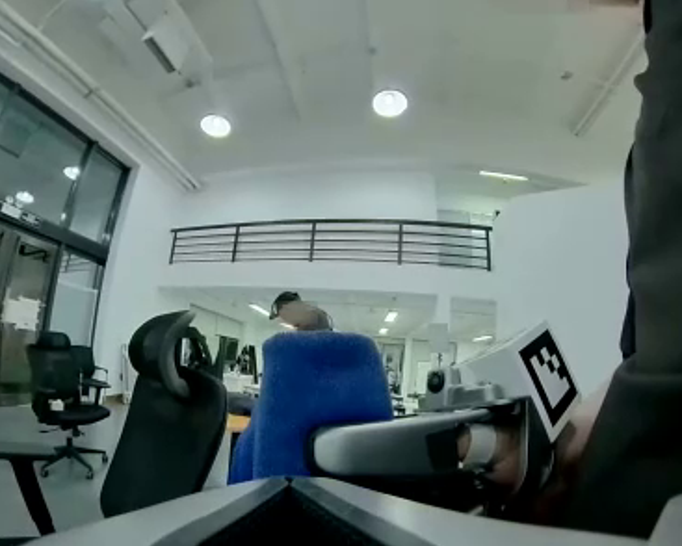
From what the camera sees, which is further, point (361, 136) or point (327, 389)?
point (361, 136)

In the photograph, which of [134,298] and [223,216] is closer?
[134,298]

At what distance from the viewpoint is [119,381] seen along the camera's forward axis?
369.6 cm

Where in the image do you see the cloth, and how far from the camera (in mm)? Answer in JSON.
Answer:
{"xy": [326, 390], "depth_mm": 139}

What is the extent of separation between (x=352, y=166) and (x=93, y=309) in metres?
5.468

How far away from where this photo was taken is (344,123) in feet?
16.761

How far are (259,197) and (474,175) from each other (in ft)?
14.042

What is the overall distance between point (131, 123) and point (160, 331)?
5216 millimetres

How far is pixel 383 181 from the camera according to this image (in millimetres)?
5489

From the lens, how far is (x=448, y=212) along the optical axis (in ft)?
17.740

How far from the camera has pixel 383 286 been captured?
4667mm

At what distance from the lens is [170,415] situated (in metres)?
0.449

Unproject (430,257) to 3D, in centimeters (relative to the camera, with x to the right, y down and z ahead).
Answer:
(151.8, -29.5, 491.7)

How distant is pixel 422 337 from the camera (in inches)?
230.24

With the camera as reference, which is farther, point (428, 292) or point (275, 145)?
point (275, 145)

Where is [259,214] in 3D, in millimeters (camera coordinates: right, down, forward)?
(-1552, -1183, 5414)

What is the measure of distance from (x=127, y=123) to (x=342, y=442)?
226.96 inches

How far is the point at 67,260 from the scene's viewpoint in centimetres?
326.0

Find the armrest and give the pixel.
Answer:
(28, 454)

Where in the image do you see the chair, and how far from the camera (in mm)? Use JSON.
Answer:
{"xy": [158, 433], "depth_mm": 441}
